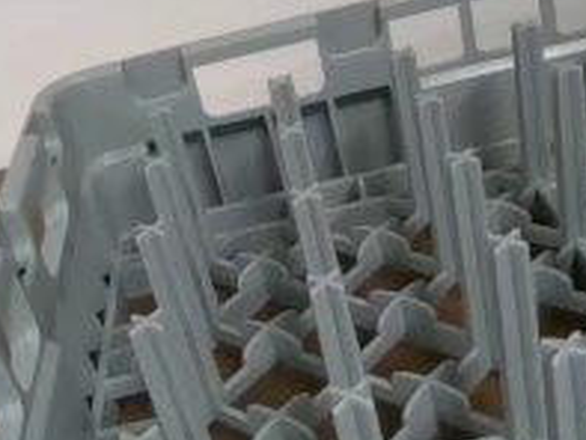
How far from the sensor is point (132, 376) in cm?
38.6

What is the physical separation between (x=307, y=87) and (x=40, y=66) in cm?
22.0

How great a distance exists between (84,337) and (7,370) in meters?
0.091

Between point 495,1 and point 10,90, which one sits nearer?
point 495,1

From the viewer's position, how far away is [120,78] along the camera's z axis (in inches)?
18.14

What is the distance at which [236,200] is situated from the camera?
0.494 meters

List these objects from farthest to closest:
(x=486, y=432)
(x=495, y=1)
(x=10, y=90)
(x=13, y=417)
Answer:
(x=10, y=90)
(x=495, y=1)
(x=486, y=432)
(x=13, y=417)

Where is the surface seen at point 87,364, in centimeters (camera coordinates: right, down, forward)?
(-8.1, 5.7, 38.1)

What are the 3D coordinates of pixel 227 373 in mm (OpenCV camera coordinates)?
(-26, 61, 385)

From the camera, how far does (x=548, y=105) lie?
0.450 meters

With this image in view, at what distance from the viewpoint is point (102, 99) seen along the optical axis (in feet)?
1.513

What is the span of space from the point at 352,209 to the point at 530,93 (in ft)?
0.326

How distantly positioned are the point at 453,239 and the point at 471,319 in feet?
0.186

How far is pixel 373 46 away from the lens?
46.8 centimetres

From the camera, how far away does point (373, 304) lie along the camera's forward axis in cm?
39.4

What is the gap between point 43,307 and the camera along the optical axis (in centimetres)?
34.8

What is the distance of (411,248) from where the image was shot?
1.433 ft

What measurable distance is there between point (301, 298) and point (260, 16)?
0.244 m

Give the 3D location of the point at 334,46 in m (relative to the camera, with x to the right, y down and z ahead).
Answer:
(0.020, -0.084, 0.468)

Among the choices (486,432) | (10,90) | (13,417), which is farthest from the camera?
(10,90)

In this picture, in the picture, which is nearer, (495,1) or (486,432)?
(486,432)

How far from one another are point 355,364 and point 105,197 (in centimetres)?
22.2
